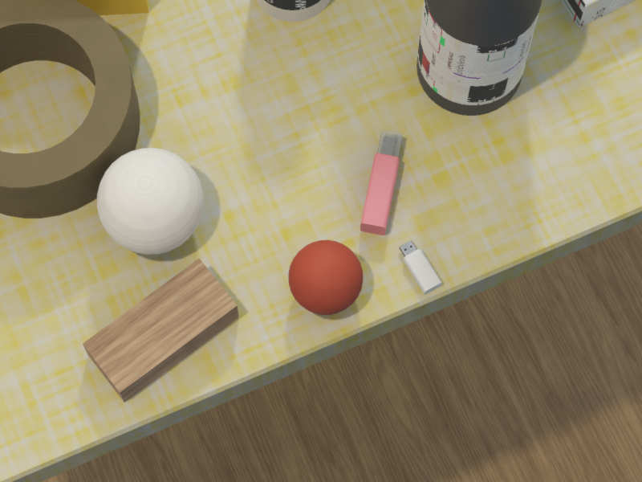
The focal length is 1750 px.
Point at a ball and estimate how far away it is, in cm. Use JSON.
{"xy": [150, 201], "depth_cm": 90.6}
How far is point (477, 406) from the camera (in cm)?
156.6
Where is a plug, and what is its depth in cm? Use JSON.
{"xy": [381, 184], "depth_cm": 95.2}
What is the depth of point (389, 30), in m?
0.998
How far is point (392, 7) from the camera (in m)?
1.002
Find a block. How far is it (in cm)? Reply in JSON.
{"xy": [161, 330], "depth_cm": 91.7}
